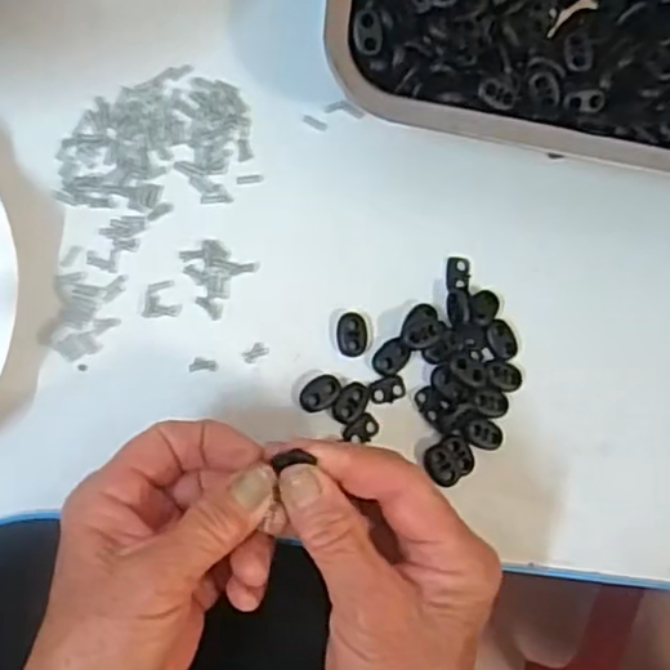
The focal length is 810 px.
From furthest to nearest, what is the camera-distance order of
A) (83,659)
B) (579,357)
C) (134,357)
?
1. (579,357)
2. (134,357)
3. (83,659)

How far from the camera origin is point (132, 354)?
1.231 ft

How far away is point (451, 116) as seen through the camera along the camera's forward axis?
399mm

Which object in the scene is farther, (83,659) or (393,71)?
(393,71)

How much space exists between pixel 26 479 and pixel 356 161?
0.749ft

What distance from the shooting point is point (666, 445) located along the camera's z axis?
1.518 feet

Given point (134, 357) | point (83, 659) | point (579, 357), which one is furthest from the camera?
point (579, 357)

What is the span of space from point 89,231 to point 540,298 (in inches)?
9.12

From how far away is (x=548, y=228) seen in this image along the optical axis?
17.62 inches

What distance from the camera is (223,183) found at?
40.1cm

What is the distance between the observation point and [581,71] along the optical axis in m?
0.43

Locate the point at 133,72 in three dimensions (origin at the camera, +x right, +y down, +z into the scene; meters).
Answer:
(-0.100, -0.126, 0.392)

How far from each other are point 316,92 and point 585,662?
865 mm

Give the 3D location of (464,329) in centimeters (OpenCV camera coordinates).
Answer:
(6.1, -0.1, 42.8)

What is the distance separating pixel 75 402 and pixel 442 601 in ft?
0.60

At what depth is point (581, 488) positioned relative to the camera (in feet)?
1.47

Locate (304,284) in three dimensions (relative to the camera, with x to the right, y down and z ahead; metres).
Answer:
(-0.018, -0.024, 0.410)

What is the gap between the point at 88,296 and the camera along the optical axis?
1.216 feet

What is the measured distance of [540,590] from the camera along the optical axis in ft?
3.57

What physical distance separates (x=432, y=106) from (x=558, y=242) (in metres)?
0.10

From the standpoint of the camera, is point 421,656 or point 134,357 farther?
point 134,357

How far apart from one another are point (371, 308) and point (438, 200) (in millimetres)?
70
